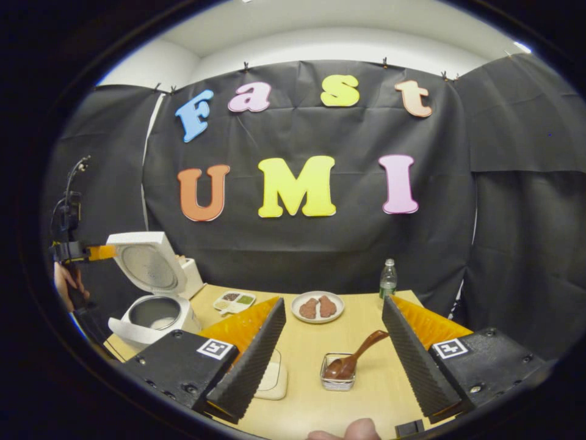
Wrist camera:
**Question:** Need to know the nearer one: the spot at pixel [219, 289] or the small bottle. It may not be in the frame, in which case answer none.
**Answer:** the small bottle

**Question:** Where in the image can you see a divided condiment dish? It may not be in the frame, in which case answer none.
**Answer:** [233, 300]

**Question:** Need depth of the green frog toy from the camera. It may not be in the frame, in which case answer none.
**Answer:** none

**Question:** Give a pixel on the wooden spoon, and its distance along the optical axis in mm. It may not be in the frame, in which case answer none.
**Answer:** [355, 357], 310 mm

